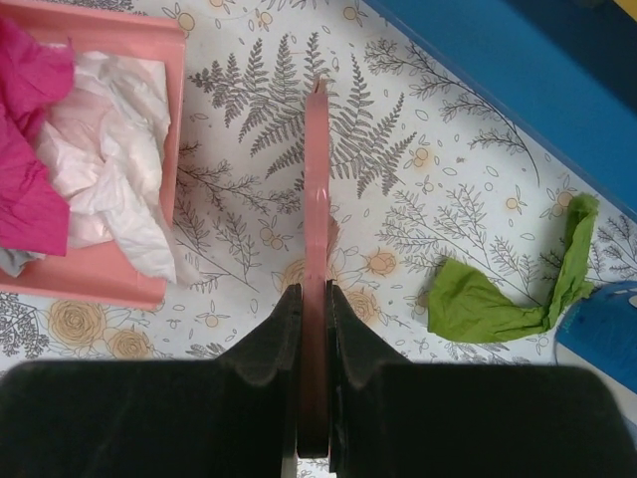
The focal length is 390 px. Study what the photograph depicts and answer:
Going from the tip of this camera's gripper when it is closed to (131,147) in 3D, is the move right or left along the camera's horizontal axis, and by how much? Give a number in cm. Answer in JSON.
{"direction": "left", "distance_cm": 8.5}

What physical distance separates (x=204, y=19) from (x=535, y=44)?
22.1 cm

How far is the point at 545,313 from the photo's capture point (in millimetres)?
287

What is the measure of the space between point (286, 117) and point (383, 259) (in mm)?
123

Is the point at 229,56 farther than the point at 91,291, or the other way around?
the point at 229,56

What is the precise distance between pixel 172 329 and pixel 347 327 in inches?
8.93

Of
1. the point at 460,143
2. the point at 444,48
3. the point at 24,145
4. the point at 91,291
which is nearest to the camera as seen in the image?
the point at 24,145

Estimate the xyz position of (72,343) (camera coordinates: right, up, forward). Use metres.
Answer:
(-0.182, -0.074, 0.286)

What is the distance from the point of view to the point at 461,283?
0.944 feet

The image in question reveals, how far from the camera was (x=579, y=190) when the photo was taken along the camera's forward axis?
291 millimetres

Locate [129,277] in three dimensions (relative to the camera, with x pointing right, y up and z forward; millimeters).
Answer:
(-108, -19, 222)

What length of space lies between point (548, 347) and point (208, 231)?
0.28 m

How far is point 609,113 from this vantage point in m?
0.27

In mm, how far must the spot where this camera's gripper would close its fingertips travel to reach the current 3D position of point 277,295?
145

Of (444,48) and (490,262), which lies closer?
(444,48)

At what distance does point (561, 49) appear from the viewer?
261 millimetres

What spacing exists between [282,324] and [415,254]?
0.21m

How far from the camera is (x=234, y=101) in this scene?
10.42 inches

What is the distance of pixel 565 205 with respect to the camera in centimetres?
29.2

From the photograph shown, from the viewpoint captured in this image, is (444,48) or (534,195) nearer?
(444,48)

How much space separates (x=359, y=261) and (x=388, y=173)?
67 millimetres

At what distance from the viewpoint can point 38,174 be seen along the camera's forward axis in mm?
173

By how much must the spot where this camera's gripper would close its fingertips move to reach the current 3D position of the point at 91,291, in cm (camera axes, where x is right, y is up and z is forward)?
(-12.1, -0.7, 5.9)

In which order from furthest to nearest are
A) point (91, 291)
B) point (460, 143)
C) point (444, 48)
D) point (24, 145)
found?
point (460, 143), point (444, 48), point (91, 291), point (24, 145)

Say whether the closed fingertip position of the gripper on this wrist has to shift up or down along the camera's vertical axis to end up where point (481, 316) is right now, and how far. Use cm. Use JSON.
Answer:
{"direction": "down", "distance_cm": 3.4}

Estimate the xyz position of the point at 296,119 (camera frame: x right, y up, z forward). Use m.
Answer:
(-0.016, 0.085, 0.269)

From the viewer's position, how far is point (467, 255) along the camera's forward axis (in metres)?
0.29
